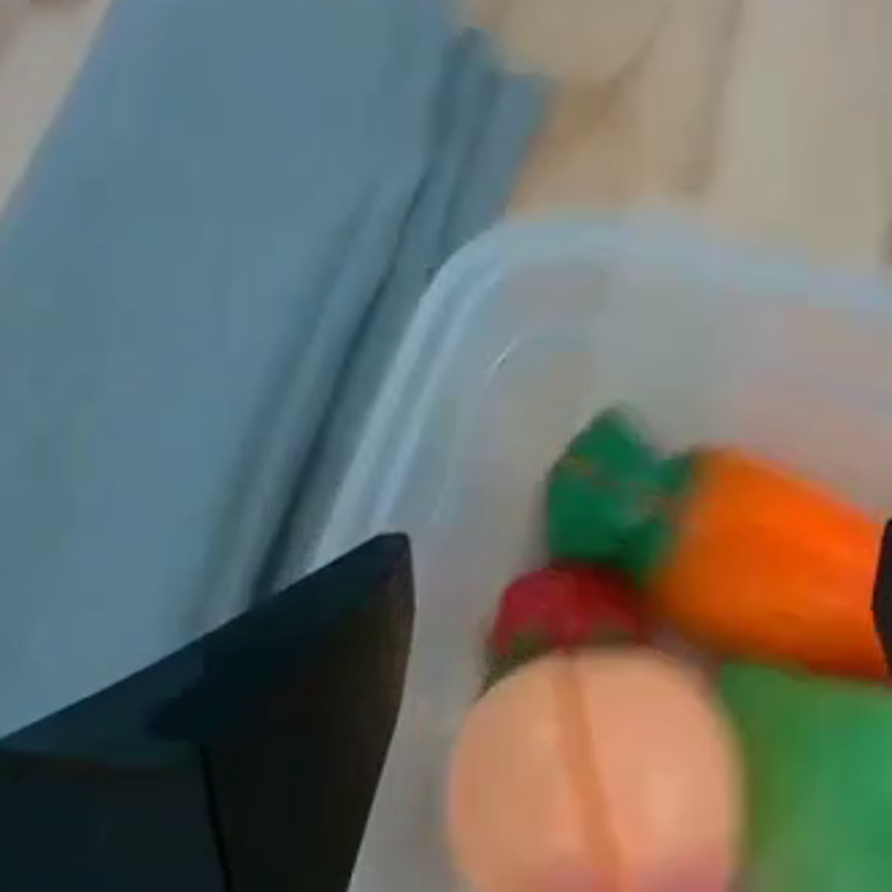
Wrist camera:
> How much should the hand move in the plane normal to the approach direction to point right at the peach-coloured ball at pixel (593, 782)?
4 mm to the left / 48 mm down
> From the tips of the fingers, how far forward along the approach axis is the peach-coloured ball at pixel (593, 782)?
15 mm
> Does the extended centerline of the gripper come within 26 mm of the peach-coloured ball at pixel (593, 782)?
no
